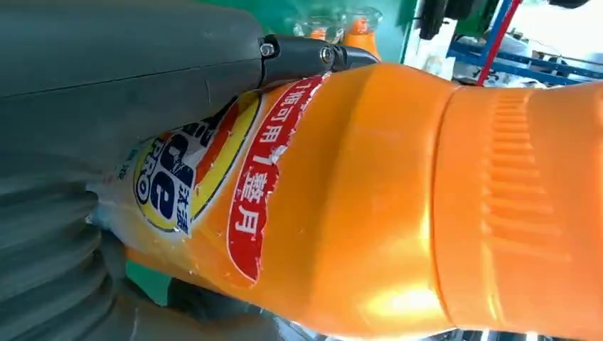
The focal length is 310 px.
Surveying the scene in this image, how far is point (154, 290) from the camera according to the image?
0.357m

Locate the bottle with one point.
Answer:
(397, 213)
